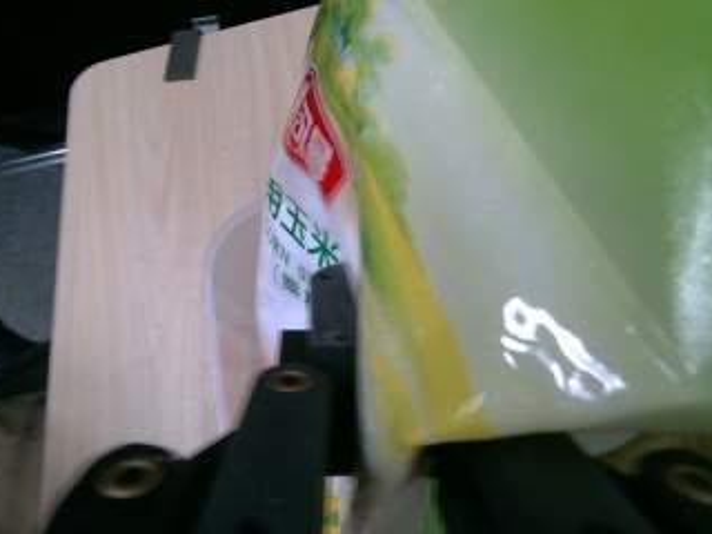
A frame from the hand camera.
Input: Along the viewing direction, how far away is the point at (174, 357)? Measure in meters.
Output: 0.250 meters.
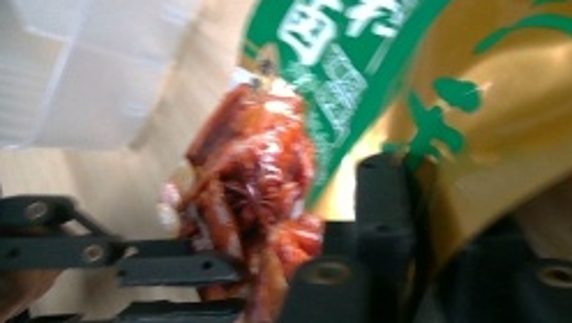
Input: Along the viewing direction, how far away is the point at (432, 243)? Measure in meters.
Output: 0.083 meters.
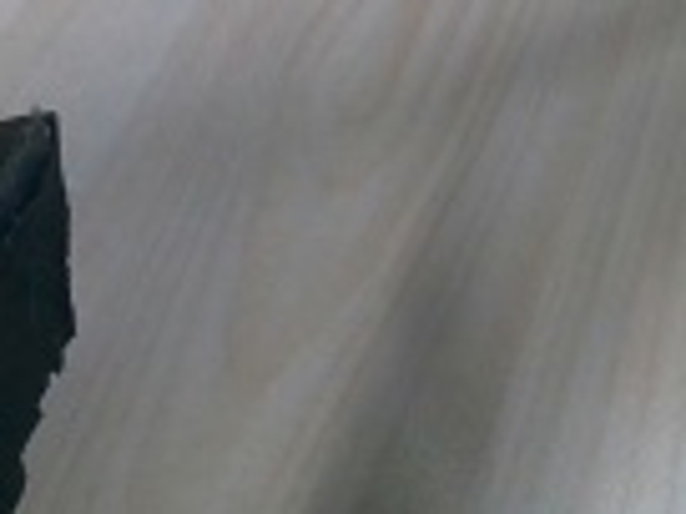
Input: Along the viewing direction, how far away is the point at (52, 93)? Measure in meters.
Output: 0.187 meters.
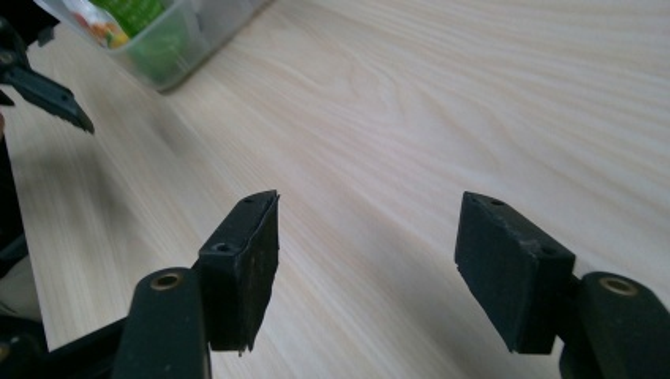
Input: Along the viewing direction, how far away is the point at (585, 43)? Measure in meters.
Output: 0.180 meters.
